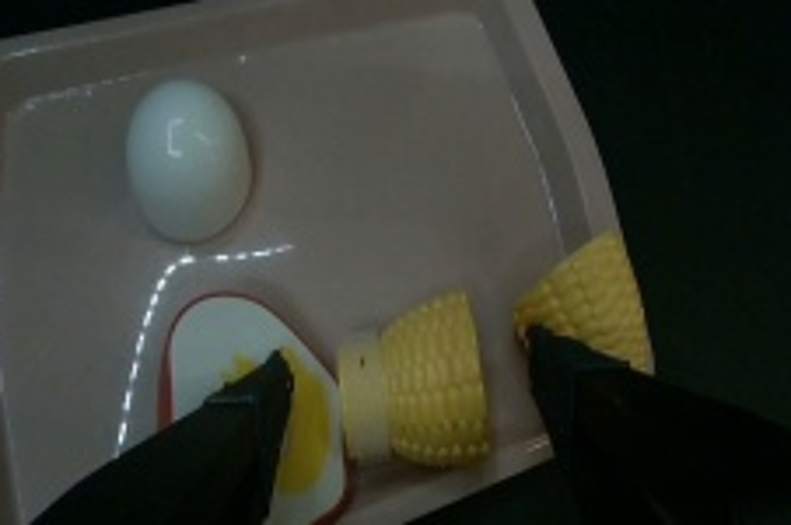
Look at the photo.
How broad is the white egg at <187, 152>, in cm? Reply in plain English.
In reality, the white egg at <187, 152> is 4 cm wide.
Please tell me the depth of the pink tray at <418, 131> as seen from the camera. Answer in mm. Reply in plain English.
Along the camera's viewing axis, the pink tray at <418, 131> is 207 mm out.
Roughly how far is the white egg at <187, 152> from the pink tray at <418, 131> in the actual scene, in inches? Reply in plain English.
The segment joining the white egg at <187, 152> and the pink tray at <418, 131> has a length of 3 in.
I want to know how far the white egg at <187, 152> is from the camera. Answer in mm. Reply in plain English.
From where the picture was taken, the white egg at <187, 152> is about 166 mm away.
